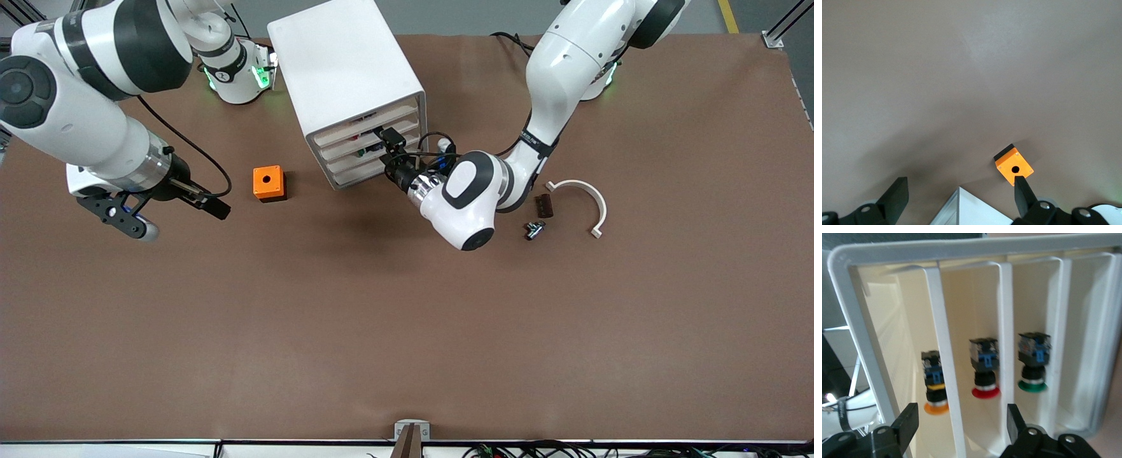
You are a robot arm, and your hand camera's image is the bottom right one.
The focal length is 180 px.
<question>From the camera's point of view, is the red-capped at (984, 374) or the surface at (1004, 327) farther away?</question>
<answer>the red-capped at (984, 374)</answer>
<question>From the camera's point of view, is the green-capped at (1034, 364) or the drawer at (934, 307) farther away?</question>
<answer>the green-capped</answer>
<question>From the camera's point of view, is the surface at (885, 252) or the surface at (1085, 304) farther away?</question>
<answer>the surface at (1085, 304)</answer>
